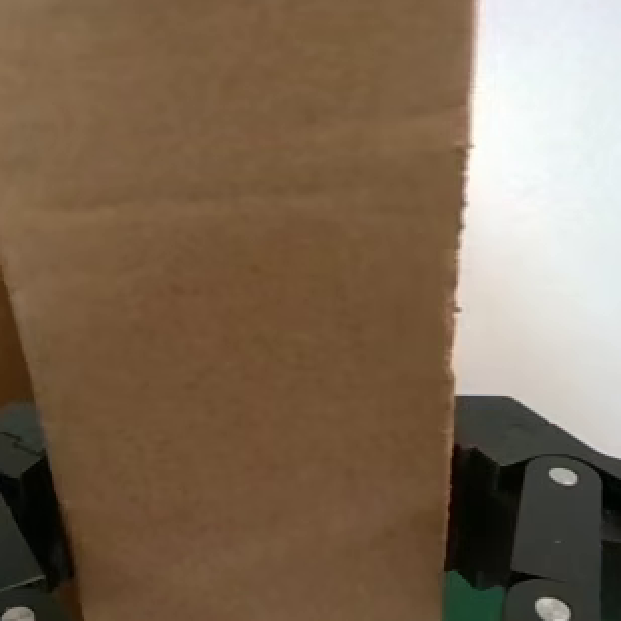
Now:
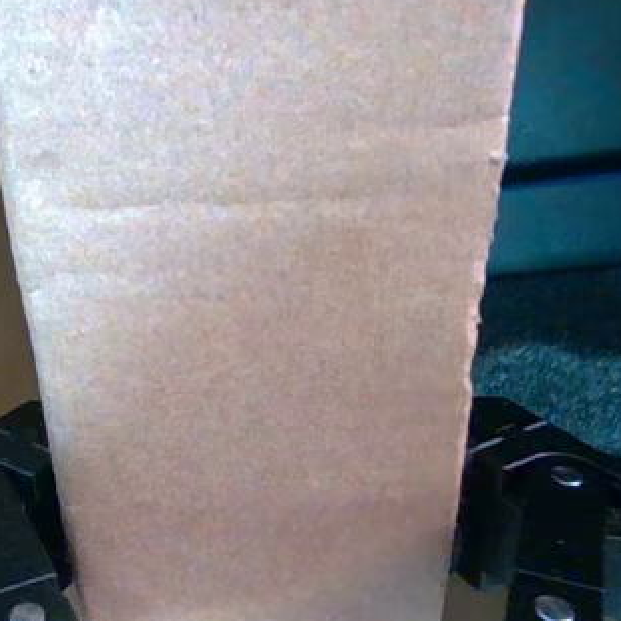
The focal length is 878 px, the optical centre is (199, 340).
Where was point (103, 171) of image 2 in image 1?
moved
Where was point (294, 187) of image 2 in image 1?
moved
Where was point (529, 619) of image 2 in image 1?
on the gripper
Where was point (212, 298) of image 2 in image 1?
moved
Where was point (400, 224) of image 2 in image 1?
moved
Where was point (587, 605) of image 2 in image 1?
on the gripper
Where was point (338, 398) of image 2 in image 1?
moved
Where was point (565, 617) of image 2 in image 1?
on the gripper
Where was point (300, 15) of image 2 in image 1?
moved
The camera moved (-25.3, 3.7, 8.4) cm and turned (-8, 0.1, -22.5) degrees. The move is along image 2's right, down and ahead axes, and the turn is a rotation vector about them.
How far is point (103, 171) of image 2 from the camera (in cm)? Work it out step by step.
In image 1: it moved, so can't triangulate
Estimated depth ≈ 10.3 cm
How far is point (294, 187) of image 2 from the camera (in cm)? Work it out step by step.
In image 1: it moved, so can't triangulate
Estimated depth ≈ 10.4 cm
